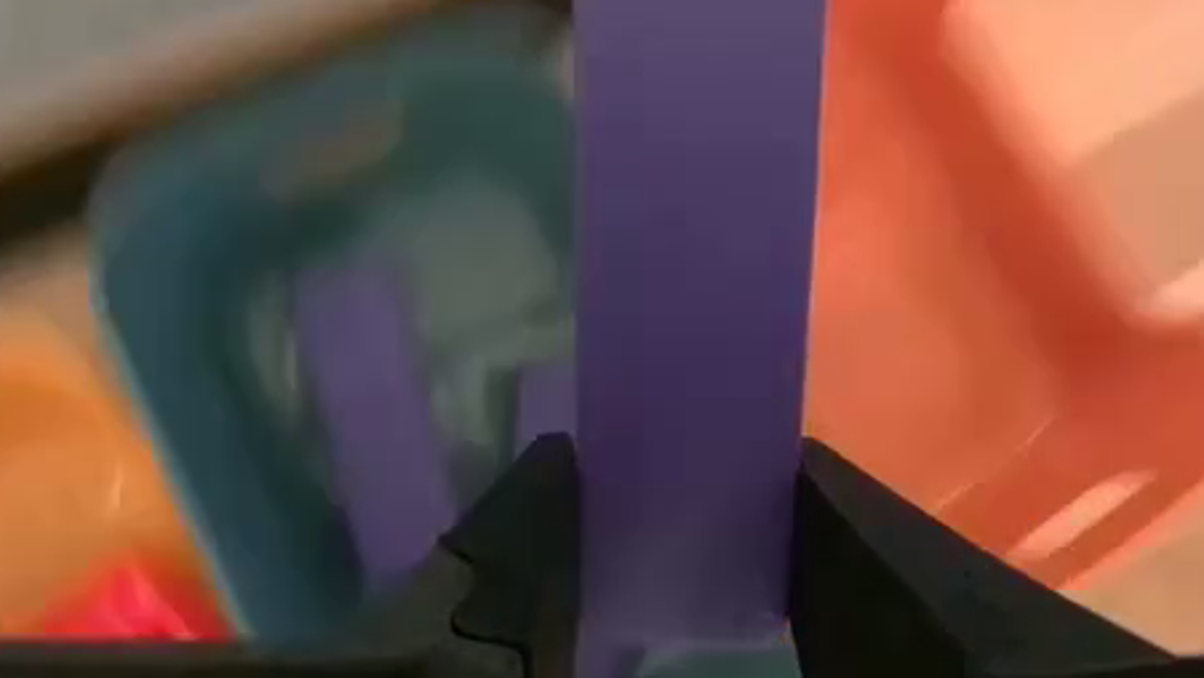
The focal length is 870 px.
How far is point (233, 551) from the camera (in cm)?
16.7
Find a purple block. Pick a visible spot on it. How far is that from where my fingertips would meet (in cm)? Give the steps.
Where the fingertips would meet: pixel (688, 482), depth: about 11.0 cm
Purple block: pixel (698, 17), depth: about 8.6 cm
Ahead = object depth - fingertip depth = 8.6 - 11.0 = -2.4 cm
Right of the fingertips: about -0.1 cm
Down from the fingertips: about -5.0 cm
Straight-line distance = sqrt(ahead^2 + right^2 + down^2) = sqrt((-2.4)^2 + (-0.1)^2 + (-5.0)^2) = 5.5 cm
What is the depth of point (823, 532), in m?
0.08
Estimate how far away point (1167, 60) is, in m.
0.28
